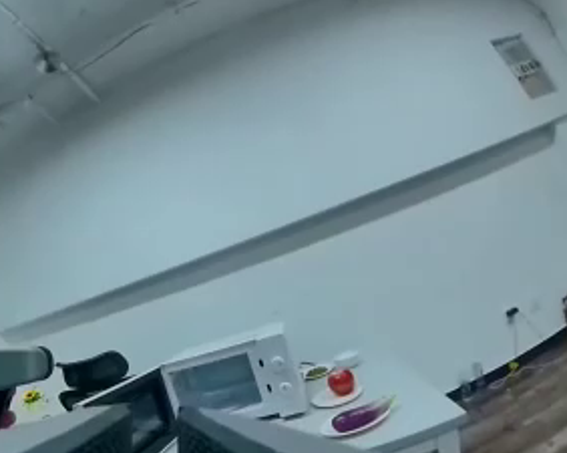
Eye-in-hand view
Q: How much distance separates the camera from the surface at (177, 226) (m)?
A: The camera is 1.962 meters from the surface at (177, 226).
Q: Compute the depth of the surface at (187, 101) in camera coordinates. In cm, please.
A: Approximately 215.5 centimeters.
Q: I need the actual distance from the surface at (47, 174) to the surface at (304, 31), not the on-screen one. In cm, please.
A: 240.0 centimeters
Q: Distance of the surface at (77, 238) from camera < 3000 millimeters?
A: yes
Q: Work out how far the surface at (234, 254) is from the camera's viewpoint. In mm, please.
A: Depth: 2067 millimeters.
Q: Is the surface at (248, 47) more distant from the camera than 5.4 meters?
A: no
